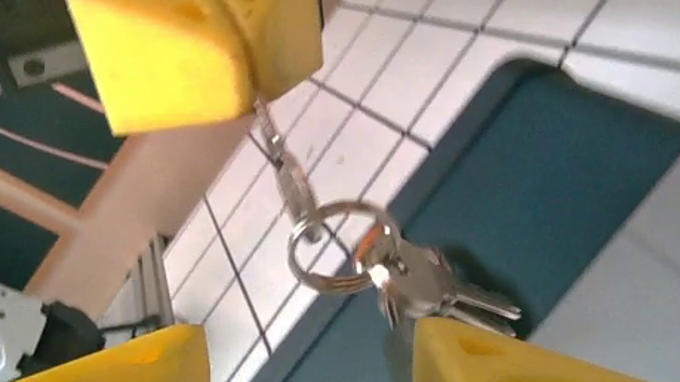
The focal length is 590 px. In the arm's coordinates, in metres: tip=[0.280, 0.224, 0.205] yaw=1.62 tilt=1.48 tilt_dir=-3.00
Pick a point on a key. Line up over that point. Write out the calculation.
Key: at (449, 296)
Spot straight below the gripper: below the image
Offset right in the image ≈ -0.004 m
Offset up in the image ≈ 0.043 m
Image right, in the arm's axes = (cos(yaw), sin(yaw)) = (cos(1.62), sin(1.62)) = (-0.049, 0.999)
Image up, in the arm's axes = (-sin(yaw), cos(yaw)) = (-0.999, -0.049)
Move = offset right · image right + offset up · image up = -0.004 · (-0.049, 0.999) + 0.043 · (-0.999, -0.049) = (-0.043, -0.006) m
New position = tip + move = (0.280, 0.224) + (-0.043, -0.006) = (0.237, 0.218) m
Length of the move = √((-0.043)² + (-0.006)²) = 0.043 m
Lined up to begin with (within 0.02 m)? 0.043 ≥ 0.02, so no
